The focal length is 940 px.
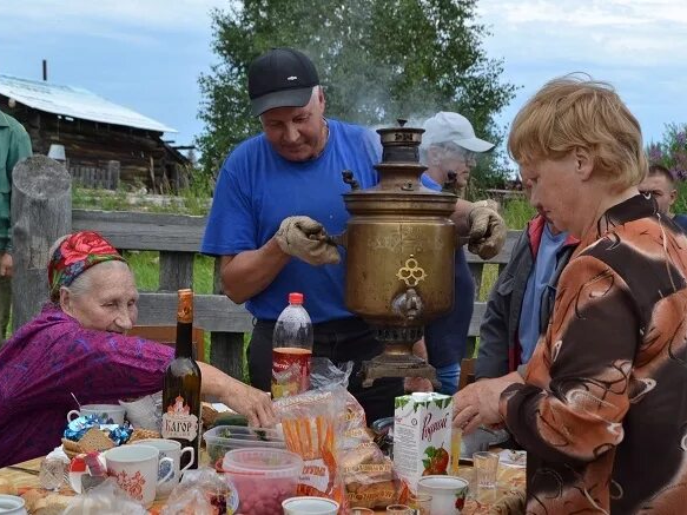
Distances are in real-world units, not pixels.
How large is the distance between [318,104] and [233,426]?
1261 millimetres

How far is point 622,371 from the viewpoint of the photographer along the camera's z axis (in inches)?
66.9

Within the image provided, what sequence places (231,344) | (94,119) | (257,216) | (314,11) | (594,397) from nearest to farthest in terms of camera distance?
(594,397)
(257,216)
(231,344)
(94,119)
(314,11)

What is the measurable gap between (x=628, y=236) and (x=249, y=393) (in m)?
1.06

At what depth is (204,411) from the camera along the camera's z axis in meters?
2.77

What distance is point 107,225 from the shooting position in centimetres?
498

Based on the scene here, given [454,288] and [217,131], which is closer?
[454,288]

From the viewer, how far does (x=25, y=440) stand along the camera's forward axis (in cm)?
265

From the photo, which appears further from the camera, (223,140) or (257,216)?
(223,140)

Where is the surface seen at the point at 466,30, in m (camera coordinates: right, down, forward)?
(3.79, -7.04, 29.15)

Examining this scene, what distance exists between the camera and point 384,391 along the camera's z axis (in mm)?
3024

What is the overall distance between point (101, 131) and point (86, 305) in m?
20.7

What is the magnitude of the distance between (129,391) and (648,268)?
144cm

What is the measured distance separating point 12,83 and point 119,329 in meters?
22.4

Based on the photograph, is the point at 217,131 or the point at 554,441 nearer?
the point at 554,441

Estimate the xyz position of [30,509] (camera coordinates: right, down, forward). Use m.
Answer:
(-0.66, 0.53, 1.98)

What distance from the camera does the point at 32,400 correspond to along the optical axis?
2587 millimetres

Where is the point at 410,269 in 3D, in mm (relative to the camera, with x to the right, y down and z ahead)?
(172, 30, 2416)

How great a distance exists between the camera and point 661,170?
470 cm

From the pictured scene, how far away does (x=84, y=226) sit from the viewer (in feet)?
16.4

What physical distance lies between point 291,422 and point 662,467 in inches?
29.3

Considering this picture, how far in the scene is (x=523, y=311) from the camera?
12.0 feet

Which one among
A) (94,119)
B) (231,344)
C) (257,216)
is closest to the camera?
(257,216)
